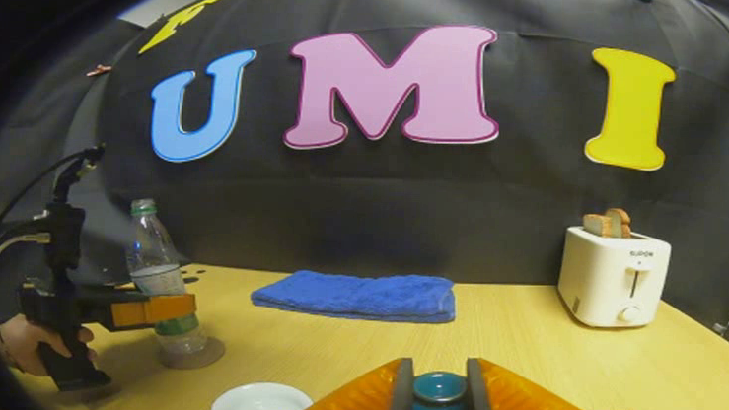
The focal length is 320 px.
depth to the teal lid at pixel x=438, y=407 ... 9.6 cm.
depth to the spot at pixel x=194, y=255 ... 76.6 cm.
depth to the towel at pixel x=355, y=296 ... 50.9 cm.
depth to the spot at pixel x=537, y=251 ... 52.5 cm.
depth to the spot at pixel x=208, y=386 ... 26.4 cm.
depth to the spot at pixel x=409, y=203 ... 57.8 cm.
